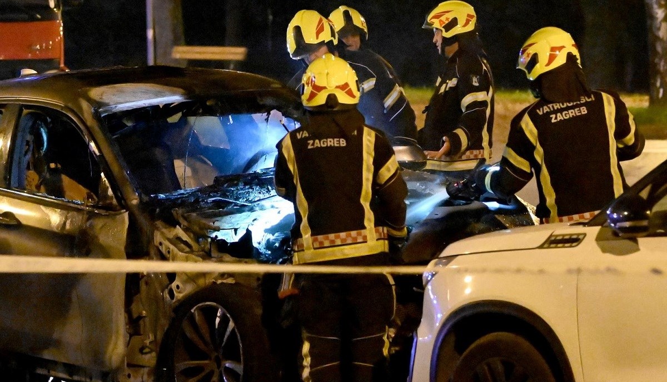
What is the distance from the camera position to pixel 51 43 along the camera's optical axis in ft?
79.9

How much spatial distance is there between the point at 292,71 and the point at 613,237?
2901 cm

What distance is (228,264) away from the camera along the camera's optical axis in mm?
8625

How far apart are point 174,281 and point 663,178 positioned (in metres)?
2.99

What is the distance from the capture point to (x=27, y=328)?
9.30 m

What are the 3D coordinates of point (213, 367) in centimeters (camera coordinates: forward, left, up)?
(864, 60, -89)

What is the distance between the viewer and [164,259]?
28.4 feet

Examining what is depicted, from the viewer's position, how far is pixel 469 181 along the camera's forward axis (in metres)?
9.82

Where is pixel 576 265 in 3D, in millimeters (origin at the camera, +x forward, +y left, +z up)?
(6523, -918, -281)

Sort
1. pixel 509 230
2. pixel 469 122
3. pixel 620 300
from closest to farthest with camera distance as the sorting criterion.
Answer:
pixel 620 300
pixel 509 230
pixel 469 122

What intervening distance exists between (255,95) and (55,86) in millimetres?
1683

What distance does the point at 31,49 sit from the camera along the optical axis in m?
24.3

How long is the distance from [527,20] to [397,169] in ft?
72.9

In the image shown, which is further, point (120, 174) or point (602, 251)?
point (120, 174)

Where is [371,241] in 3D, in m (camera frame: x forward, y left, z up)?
(8.06, -0.18, -0.24)

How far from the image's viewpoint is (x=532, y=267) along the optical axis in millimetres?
6816

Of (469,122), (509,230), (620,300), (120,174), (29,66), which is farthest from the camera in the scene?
(29,66)

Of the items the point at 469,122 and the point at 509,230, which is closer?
the point at 509,230

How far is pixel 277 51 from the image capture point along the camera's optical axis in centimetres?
3637

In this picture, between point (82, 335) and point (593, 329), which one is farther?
point (82, 335)

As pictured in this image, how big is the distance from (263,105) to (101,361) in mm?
2851

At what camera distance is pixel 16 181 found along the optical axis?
9875mm

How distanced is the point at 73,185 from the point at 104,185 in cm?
81
